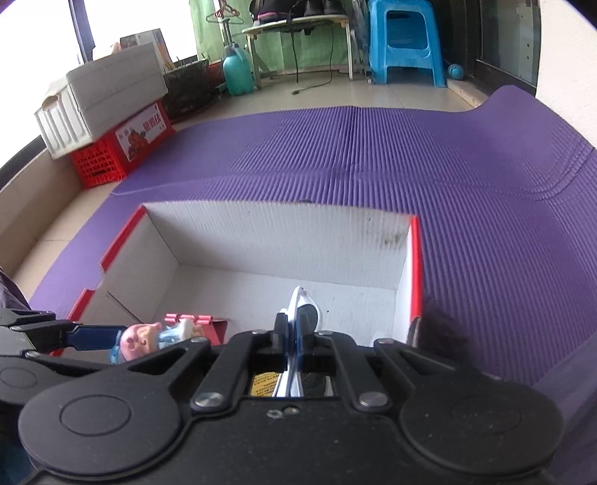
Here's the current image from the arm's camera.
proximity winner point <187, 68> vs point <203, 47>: point <187, 68>
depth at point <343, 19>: 904 mm
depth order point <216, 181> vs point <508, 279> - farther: point <216, 181>
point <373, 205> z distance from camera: 412 mm
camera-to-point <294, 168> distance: 526 mm
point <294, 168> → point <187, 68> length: 853 mm
